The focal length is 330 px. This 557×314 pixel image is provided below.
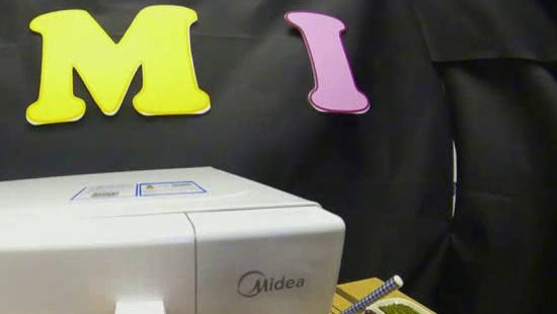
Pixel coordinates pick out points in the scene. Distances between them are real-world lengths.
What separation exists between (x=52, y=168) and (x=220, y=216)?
0.49 metres

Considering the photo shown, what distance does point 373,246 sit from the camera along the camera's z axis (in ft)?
2.35

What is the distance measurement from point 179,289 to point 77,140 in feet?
1.64

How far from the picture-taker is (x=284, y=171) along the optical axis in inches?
25.89

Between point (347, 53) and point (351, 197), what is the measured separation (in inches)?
14.87

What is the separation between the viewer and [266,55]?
2.205 feet

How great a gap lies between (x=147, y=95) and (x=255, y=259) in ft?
1.71

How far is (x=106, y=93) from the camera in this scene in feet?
1.71

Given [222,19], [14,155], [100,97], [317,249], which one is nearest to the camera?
[317,249]

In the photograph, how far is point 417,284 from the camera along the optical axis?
0.77m

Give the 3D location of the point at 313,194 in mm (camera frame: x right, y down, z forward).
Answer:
(75, 86, 678)

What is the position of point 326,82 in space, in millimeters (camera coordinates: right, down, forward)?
(118, -189, 715)

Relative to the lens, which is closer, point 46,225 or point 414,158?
point 46,225

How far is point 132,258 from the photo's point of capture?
101 millimetres

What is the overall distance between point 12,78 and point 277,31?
1.822ft

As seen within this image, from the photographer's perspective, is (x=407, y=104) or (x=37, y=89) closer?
(x=37, y=89)

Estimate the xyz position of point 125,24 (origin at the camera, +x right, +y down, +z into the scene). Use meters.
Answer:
(-0.267, -0.318, 0.554)

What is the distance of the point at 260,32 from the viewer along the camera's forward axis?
679 millimetres

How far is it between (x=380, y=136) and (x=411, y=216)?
229 millimetres

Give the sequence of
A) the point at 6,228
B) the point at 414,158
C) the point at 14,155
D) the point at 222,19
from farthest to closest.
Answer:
the point at 414,158 → the point at 222,19 → the point at 14,155 → the point at 6,228

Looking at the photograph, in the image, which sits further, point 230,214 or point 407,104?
point 407,104

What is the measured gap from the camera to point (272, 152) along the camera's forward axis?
0.65 metres

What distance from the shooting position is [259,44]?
673mm
